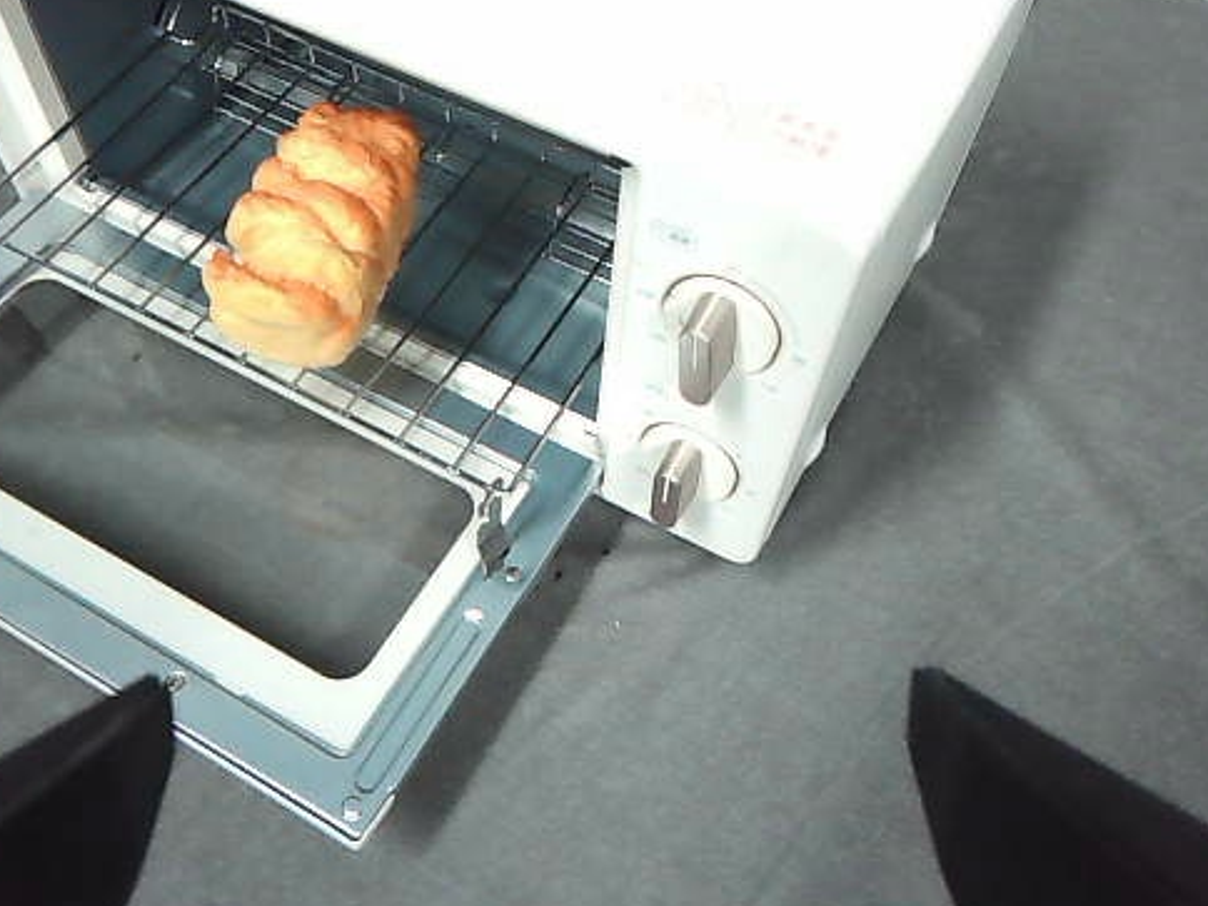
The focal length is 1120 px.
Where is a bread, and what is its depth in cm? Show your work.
Location: (318, 228)
Edges: (260, 352), (375, 111)
Size in the image = sqrt((375 - 260)^2 + (352 - 111)^2) = 267 px
True size: about 10.1 cm
Depth = focal length * true size / size in the image = 1120 * 10.1 / 267 = 42.4 cm
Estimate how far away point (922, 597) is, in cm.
45.0
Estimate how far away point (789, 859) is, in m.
0.393
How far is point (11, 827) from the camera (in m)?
0.090
